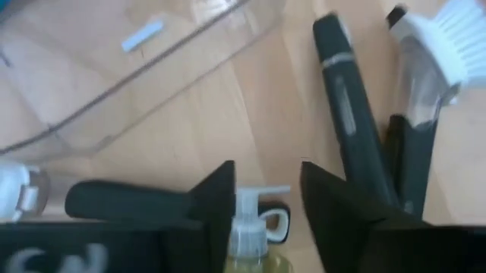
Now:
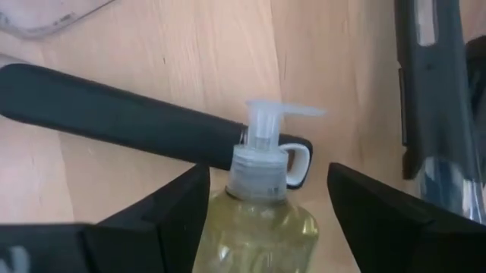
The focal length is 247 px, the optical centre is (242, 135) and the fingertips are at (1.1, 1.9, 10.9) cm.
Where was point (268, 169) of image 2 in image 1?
[253, 235]
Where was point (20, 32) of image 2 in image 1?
[75, 153]
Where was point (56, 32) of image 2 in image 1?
[99, 149]
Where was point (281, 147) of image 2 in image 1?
[263, 215]
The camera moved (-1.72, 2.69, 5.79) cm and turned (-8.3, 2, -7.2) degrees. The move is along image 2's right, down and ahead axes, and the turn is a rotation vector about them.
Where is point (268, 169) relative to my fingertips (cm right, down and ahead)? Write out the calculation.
Same point in image 1: (253, 235)
Lens distortion: small
Without the rotation = (253, 235) rotated by (8.3, -2, 7.2) degrees = (234, 195)
Shift in x = 234 - 268 = -34 px
Pixels from centre = 234 - 242 = -8 px
Depth = (focal length * move right - pixels from centre * move ahead) / shift = (247 * (-1.72) - (-8) * 5.79) / (-34) = (-424.84 - (-46.32)) / (-34) = -378.52 / (-34) = 11.1 cm
Right of the camera = (x - centre x) * depth / focal length = (268 - 242) * 11.1 / 247 = 1.2 cm
Down from the camera = (y - centre y) * depth / focal length = (169 - 135) * 11.1 / 247 = 1.5 cm
From the fingertips = (right, down, depth) - fingertips = (1.2, 1.5, 11.1) - (1.1, 1.9, 10.9) = (0.1, -0.4, 0.2) cm
Would the fingertips close on that exact spot? yes
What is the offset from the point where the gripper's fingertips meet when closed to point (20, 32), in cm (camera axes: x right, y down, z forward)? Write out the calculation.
Same point in image 1: (75, 153)
Lens distortion: small
Without the rotation = (75, 153) rotated by (8.3, -2, 7.2) degrees = (62, 95)
Shift in y = 95 - 32 = 63 px
Pixels from centre = 95 - 135 = -40 px
Depth = (focal length * move down - pixels from centre * move ahead) / shift = (247 * 2.69 - (-40) * 5.79) / 63 = (664.43 - (-231.6)) / 63 = 896.03 / 63 = 14.2 cm
Right of the camera = (x - centre x) * depth / focal length = (20 - 242) * 14.2 / 247 = -12.8 cm
Down from the camera = (y - centre y) * depth / focal length = (32 - 135) * 14.2 / 247 = -5.9 cm
From the fingertips = (right, down, depth) - fingertips = (-12.8, -5.9, 14.2) - (1.1, 1.9, 10.9) = (-13.9, -7.8, 3.3) cm
Would the fingertips close on that exact spot? no
